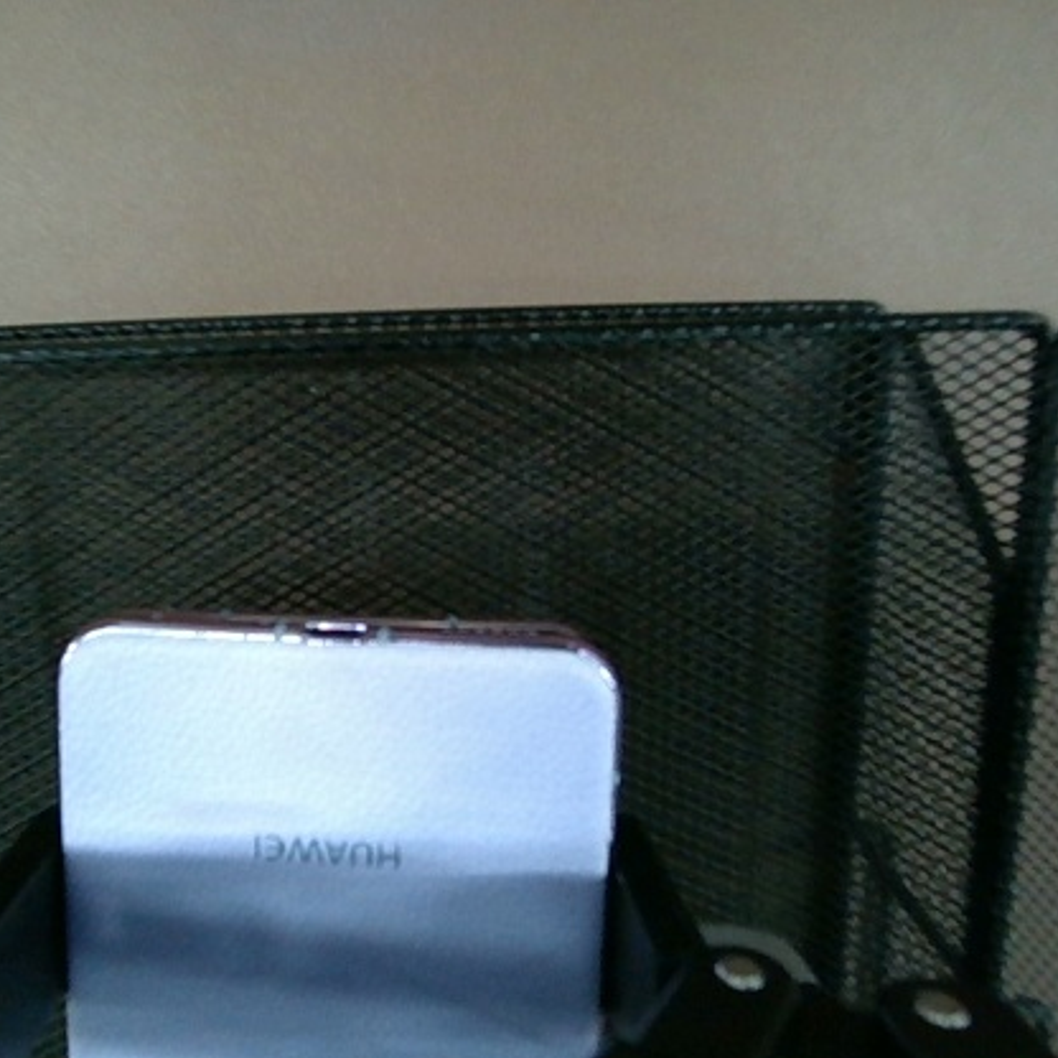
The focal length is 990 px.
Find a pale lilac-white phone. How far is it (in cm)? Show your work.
Location: (334, 853)
Endpoints: (62, 858), (611, 858)
Size in pixels = 611 − 62 = 549 px
Actual size ≈ 7.6 cm
Distance from the camera = focal length × actual size ÷ size in pixels = 990 × 7.6 ÷ 549 = 13.7 cm
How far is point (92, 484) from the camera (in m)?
0.23
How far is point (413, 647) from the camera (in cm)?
13.1
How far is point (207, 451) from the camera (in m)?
0.23
